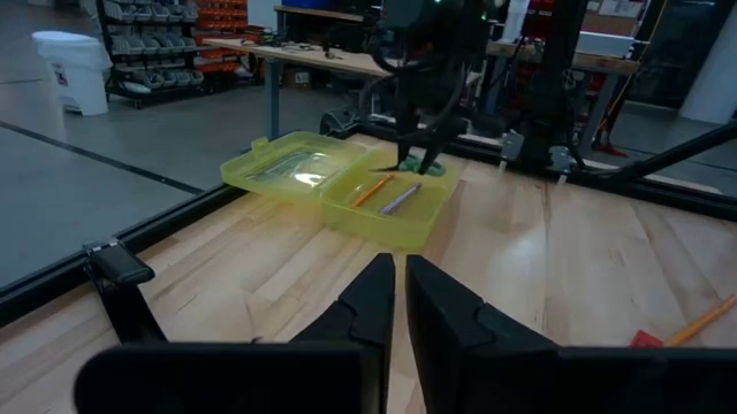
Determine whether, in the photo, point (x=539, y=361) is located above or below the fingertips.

Below.

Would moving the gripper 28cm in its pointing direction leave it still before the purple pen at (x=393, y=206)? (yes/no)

Yes.

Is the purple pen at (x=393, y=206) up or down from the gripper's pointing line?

Down.

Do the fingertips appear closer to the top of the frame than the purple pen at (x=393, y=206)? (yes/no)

No.

